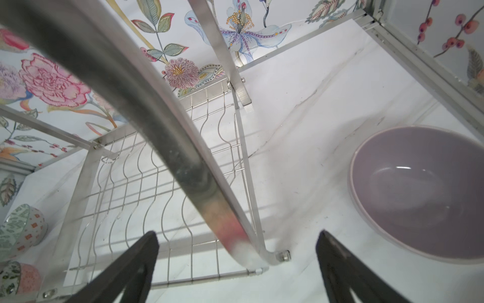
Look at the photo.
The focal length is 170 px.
jaw tip to the bowl located at 416,178 distance (inches) = 9
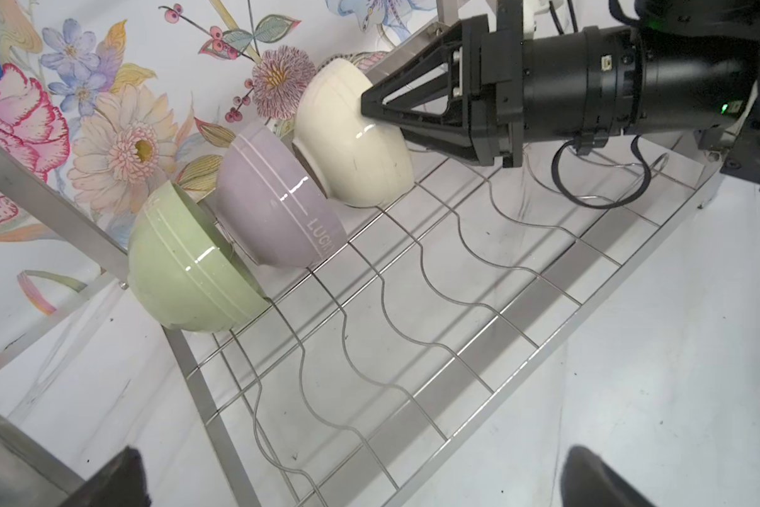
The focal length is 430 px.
jaw tip to the lavender bowl located at 270,204 distance (inches) = 8
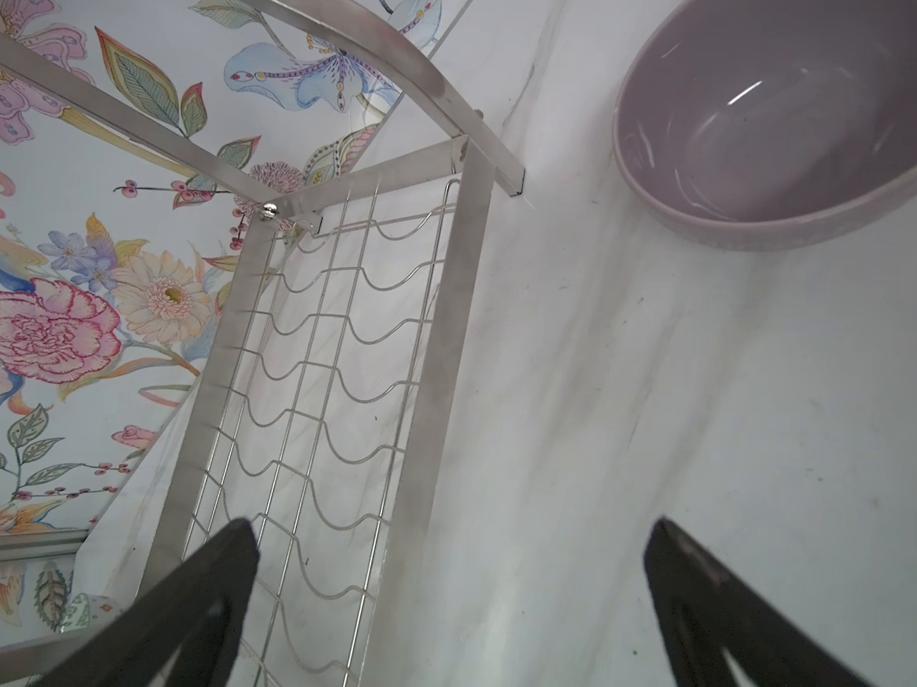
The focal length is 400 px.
jaw tip to the lavender bowl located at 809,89 distance (inches) = 9
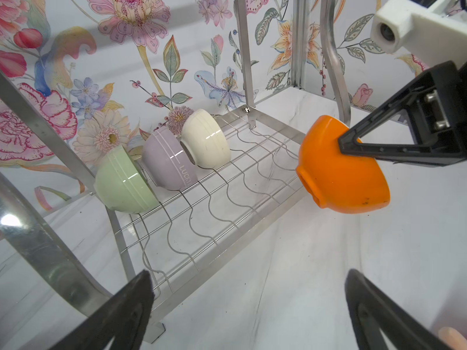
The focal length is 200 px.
jaw tip to the orange bowl located at 344,181 distance (inches) = 6
